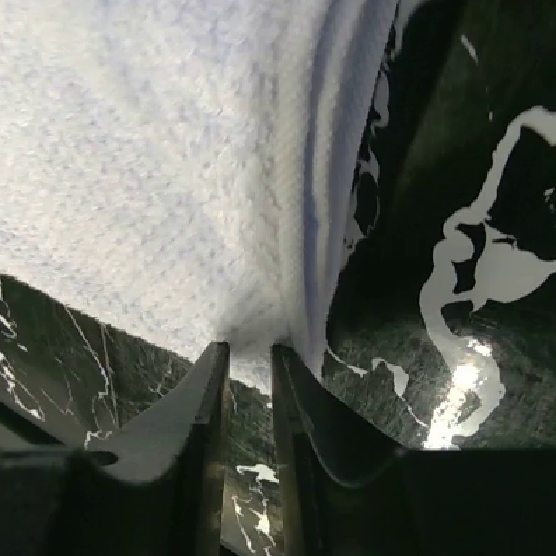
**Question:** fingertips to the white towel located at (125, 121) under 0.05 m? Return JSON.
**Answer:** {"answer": false}

